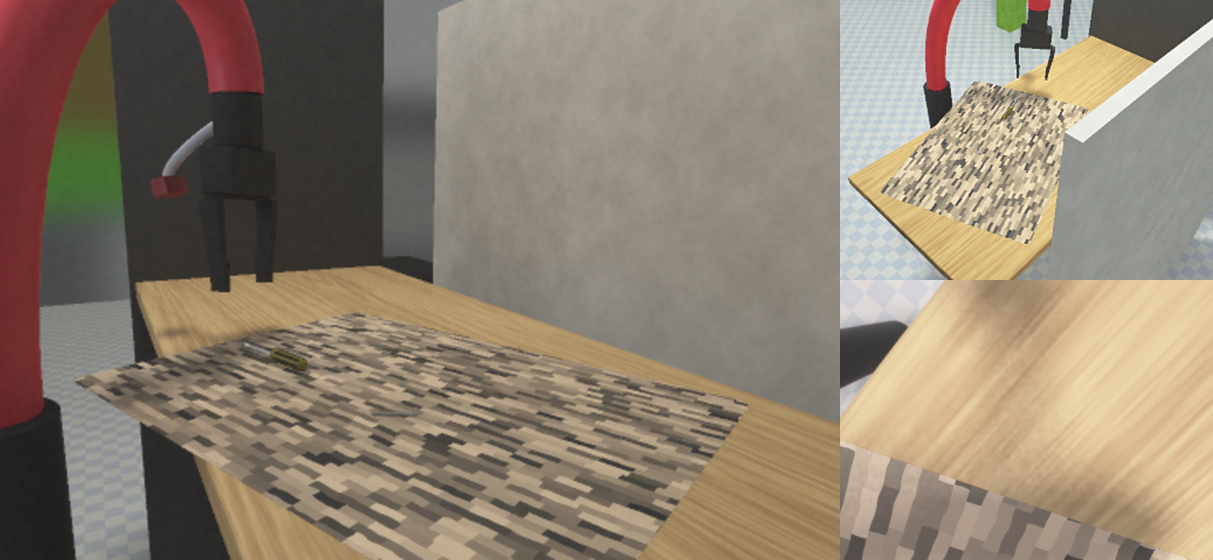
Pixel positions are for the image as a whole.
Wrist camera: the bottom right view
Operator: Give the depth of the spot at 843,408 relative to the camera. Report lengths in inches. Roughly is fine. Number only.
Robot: 40
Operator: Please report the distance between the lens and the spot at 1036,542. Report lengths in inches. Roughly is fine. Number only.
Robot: 8
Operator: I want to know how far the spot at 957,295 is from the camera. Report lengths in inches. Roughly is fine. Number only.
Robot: 7
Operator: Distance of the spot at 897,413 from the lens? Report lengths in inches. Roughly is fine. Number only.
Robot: 7
